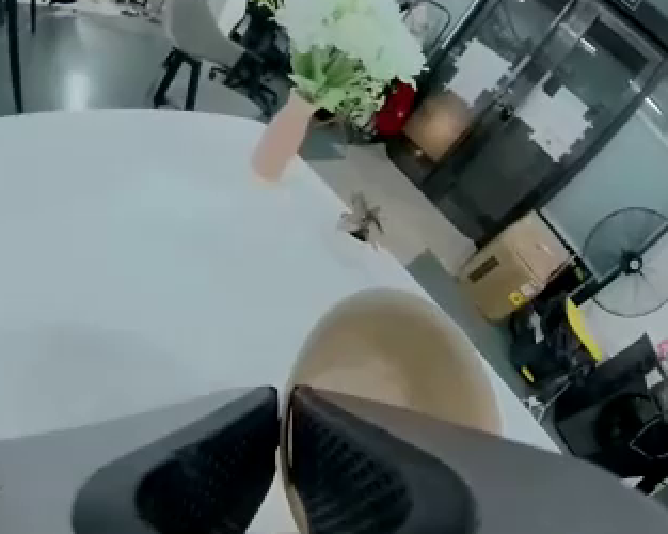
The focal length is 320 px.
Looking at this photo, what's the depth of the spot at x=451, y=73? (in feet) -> 9.8 feet
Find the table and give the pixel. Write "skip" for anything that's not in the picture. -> x=65, y=255
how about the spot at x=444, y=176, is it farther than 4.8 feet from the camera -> Yes
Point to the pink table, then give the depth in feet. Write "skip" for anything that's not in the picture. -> skip
